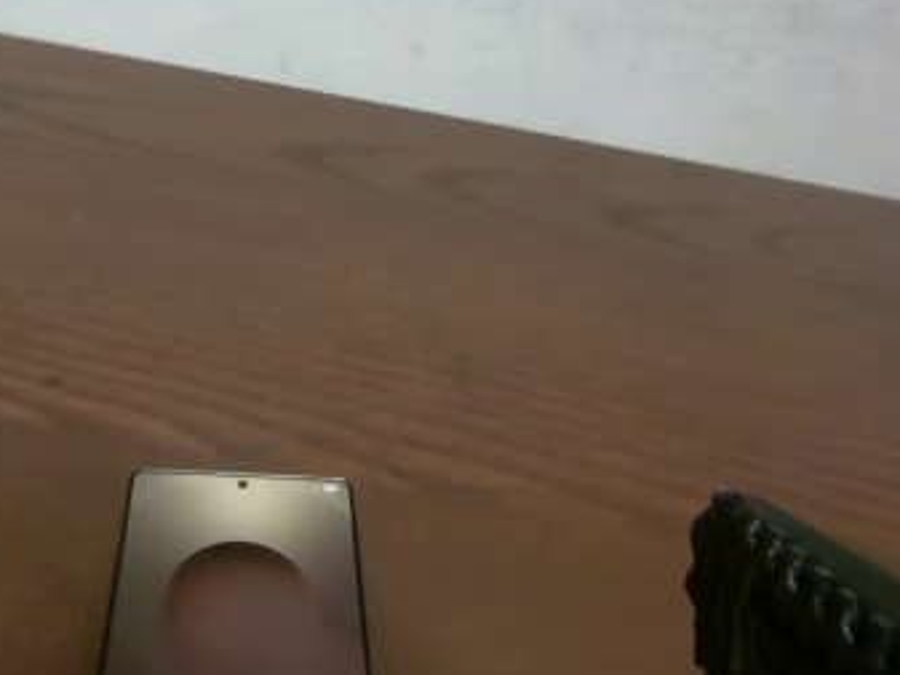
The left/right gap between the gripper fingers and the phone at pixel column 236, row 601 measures 1in to the left.
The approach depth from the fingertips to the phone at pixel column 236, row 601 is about 5in.
